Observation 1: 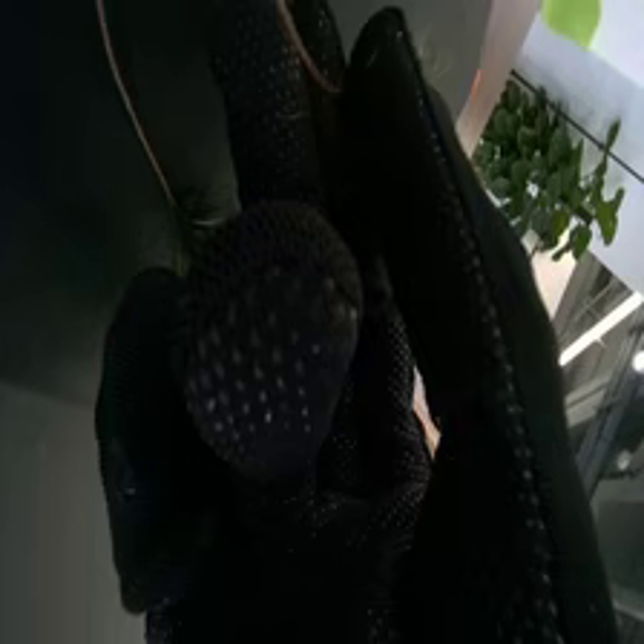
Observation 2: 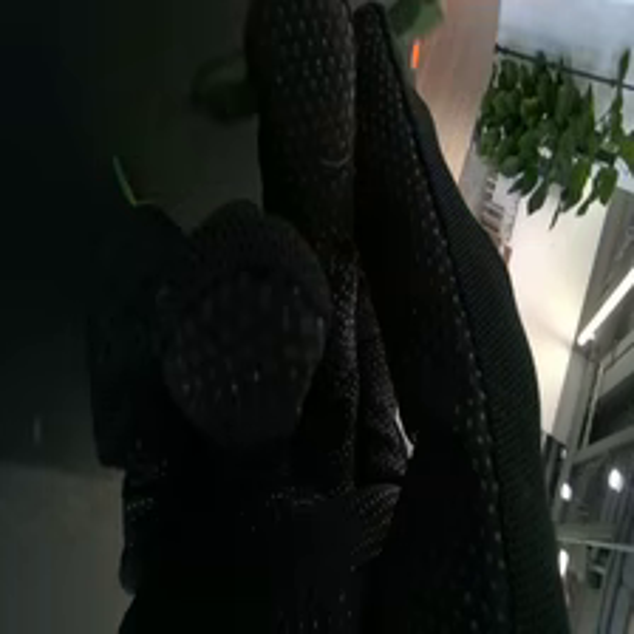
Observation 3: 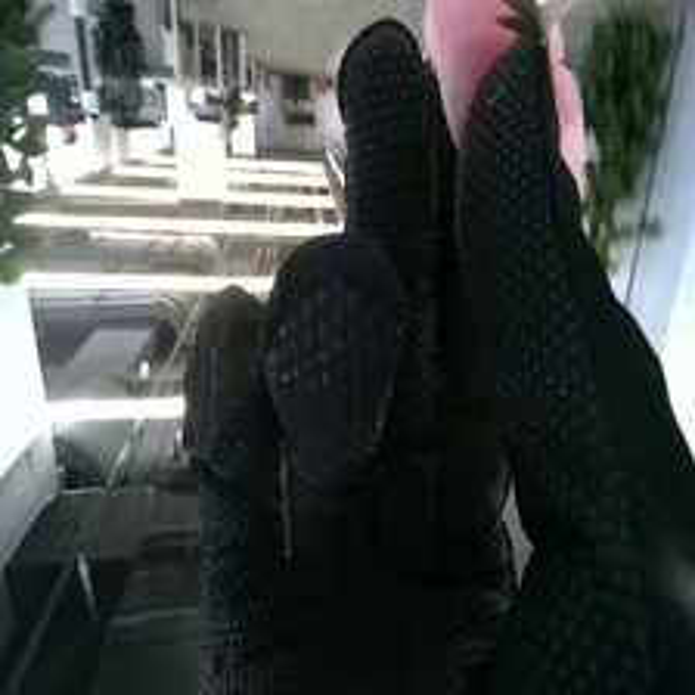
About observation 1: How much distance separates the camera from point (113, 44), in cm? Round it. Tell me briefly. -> Roughly 10 cm from the viewpoint.
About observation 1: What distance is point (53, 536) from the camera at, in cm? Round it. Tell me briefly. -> The camera is 14 cm from point (53, 536).
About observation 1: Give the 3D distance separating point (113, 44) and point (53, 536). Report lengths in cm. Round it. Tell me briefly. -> Looks like 12 cm.
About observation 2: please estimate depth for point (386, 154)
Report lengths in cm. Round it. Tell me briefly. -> It's roughly 7 cm from the lens.
